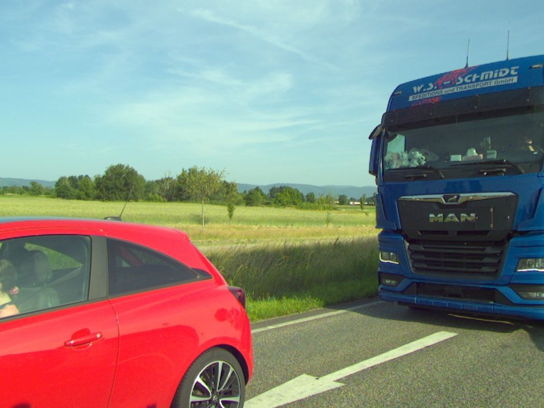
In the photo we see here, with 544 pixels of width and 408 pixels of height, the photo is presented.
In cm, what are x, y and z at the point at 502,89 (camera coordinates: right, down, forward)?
(306, -149, 729)

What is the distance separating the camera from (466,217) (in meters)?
7.26

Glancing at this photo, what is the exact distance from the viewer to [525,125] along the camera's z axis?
28.3 feet

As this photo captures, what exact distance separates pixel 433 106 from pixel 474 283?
8.33 feet

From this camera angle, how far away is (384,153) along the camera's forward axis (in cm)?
824

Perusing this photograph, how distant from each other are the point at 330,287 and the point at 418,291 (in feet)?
10.1

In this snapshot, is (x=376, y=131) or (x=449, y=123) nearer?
(x=376, y=131)

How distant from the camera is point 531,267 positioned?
271 inches

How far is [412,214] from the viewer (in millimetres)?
7751

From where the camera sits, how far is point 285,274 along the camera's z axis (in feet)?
41.1

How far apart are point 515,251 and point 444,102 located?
224 centimetres

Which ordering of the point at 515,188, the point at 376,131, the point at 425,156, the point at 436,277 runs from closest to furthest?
the point at 515,188, the point at 436,277, the point at 376,131, the point at 425,156

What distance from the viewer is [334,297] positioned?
9274mm

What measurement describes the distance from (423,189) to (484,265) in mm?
1291

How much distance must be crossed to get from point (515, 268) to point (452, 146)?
103 inches

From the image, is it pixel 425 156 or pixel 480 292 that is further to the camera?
pixel 425 156

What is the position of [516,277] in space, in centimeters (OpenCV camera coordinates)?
(308, 91, 690)

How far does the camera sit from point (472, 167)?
7.32 metres

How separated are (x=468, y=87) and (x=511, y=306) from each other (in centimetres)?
295

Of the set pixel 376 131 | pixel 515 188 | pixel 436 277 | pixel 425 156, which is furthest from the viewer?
pixel 425 156

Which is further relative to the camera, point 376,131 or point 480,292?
point 376,131

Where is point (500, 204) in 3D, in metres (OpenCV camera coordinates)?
(2.94, 0.01, 7.05)

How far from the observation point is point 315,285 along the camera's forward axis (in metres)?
11.4
